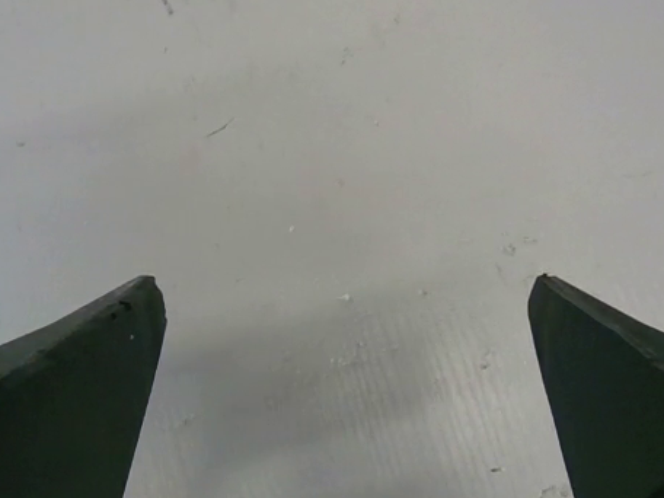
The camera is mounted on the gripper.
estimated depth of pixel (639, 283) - 25 cm
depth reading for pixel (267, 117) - 27 cm
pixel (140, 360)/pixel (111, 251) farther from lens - Pixel (111, 251)
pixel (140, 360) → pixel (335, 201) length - 14 cm
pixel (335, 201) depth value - 26 cm
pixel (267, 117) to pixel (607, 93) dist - 15 cm
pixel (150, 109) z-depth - 27 cm
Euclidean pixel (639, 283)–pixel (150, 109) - 22 cm
